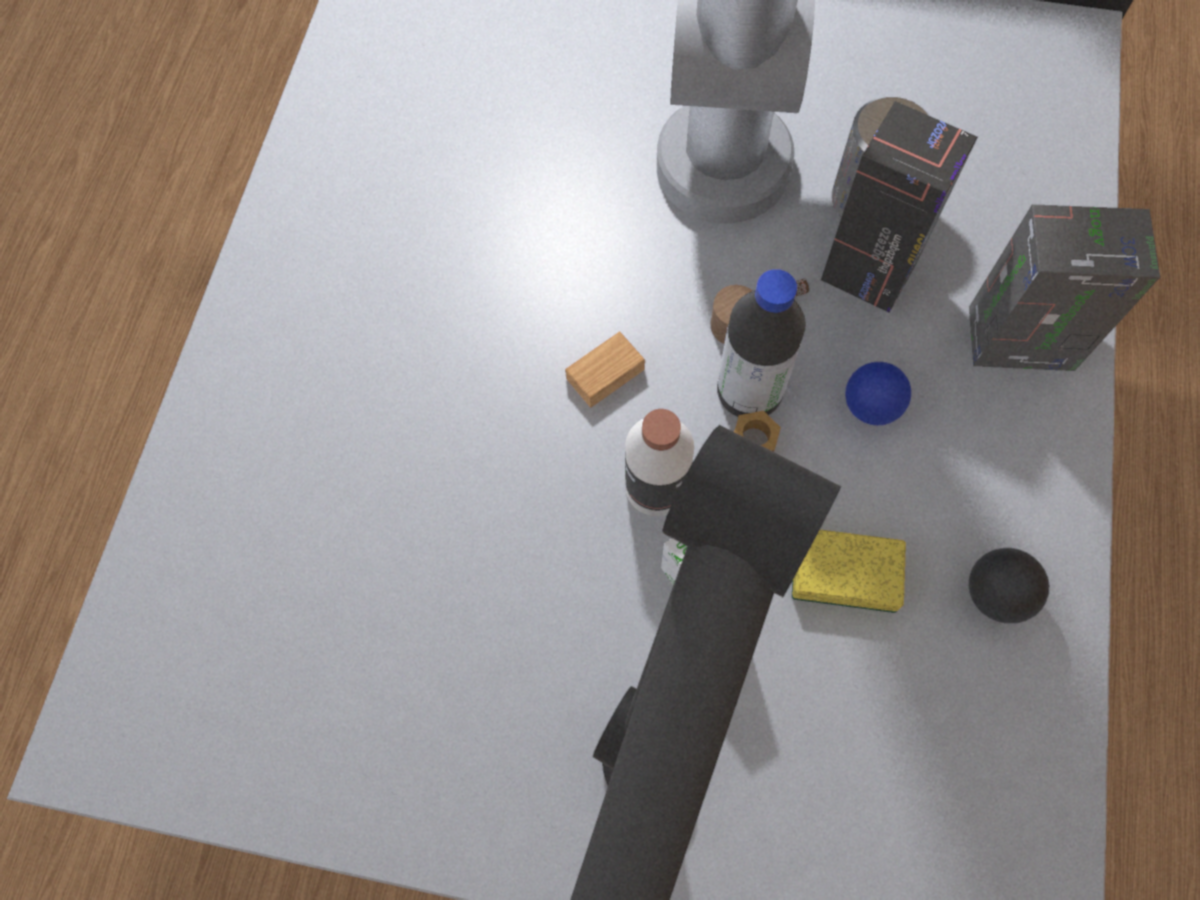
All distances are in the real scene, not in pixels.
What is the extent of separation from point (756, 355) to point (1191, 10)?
190.5 centimetres

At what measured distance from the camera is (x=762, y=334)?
80.5cm

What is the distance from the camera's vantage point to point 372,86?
42.78 inches

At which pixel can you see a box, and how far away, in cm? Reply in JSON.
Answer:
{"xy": [1062, 286], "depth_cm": 81.4}

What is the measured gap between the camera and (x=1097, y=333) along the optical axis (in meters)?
0.878

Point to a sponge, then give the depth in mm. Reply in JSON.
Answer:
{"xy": [853, 572], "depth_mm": 854}

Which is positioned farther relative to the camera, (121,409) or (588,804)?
(121,409)

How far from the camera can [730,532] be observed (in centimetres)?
40.9

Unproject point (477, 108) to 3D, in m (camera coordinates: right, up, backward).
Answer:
(-0.127, 0.355, -1.073)

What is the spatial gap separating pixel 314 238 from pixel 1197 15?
6.563 ft

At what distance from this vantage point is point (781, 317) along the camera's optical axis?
31.23 inches

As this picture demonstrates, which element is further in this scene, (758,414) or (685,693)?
(758,414)

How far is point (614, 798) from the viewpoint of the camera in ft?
1.408

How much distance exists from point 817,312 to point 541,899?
567 mm

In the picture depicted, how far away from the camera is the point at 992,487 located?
905mm

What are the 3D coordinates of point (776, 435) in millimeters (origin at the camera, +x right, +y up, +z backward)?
(155, 13, -906)

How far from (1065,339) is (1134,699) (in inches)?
38.67

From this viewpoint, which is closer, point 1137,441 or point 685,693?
point 685,693

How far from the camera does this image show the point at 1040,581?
81.5 cm
